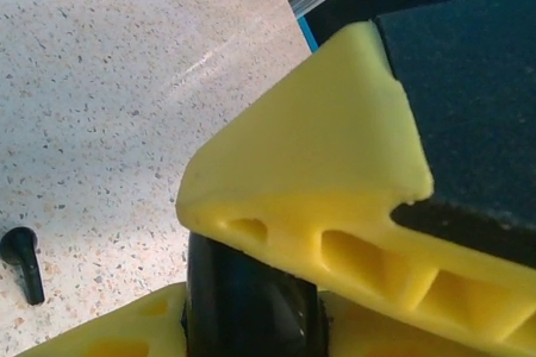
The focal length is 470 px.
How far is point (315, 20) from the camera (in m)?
0.752
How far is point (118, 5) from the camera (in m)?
0.339
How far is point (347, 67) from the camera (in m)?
0.063
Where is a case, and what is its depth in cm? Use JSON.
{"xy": [254, 349], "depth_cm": 6.4}
